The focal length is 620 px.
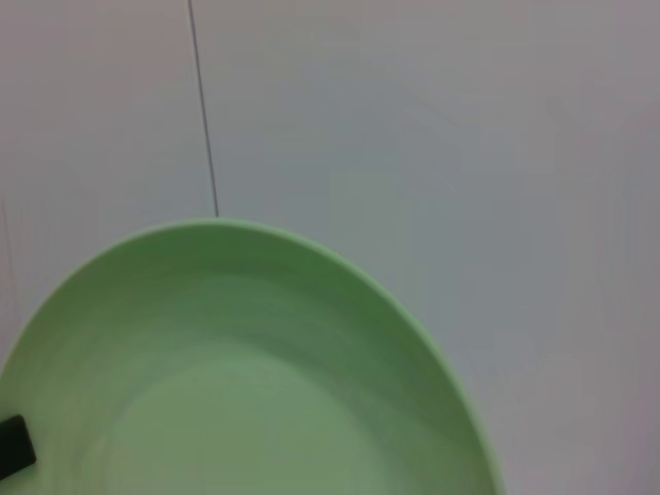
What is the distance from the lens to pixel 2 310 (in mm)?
610

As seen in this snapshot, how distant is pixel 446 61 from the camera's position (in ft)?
1.345

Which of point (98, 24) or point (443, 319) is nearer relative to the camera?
point (443, 319)

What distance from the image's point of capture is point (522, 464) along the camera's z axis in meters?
0.409

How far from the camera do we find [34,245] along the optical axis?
0.595 metres

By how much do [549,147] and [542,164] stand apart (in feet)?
0.034

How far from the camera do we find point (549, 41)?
380 millimetres

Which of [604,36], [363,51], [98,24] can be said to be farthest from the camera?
[98,24]

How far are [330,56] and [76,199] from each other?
0.277 m

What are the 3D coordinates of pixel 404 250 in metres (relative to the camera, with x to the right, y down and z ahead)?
(0.047, 0.001, 0.435)

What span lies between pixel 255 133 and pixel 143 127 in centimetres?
11.5

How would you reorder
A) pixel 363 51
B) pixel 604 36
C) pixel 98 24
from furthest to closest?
pixel 98 24 → pixel 363 51 → pixel 604 36

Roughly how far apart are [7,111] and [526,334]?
51.1 cm

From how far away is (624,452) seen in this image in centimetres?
38.1

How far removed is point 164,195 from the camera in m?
0.531

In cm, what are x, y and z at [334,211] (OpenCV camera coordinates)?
(-0.2, -2.7, 45.7)

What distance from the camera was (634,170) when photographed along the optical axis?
0.365 meters

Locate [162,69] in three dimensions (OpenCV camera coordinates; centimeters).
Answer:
(-14.5, -14.9, 52.3)

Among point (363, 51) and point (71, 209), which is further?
point (71, 209)

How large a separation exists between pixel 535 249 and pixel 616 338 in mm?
71

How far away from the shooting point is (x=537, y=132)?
0.388 meters

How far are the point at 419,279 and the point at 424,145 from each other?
92mm

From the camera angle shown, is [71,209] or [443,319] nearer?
[443,319]
